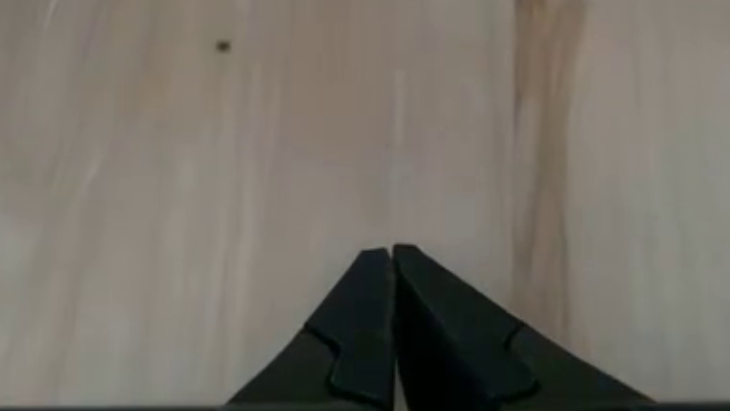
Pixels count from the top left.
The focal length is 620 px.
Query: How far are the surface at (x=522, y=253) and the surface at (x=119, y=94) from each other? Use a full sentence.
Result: The distance of the surface at (x=522, y=253) from the surface at (x=119, y=94) is about 83 millimetres.
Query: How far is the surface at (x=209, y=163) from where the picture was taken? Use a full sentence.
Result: The surface at (x=209, y=163) is at a depth of 115 millimetres.
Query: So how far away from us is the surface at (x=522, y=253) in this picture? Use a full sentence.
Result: The depth of the surface at (x=522, y=253) is 105 millimetres.
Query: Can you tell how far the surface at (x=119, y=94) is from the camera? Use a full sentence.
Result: From the lens, the surface at (x=119, y=94) is about 121 millimetres away.
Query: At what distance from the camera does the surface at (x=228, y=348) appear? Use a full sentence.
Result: Judging by eye, the surface at (x=228, y=348) is 107 millimetres from the camera.
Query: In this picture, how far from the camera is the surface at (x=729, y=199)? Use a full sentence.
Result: From where the picture was taken, the surface at (x=729, y=199) is about 105 millimetres away.
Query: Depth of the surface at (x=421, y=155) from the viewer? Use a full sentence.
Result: The estimated depth of the surface at (x=421, y=155) from the camera is 111 millimetres.
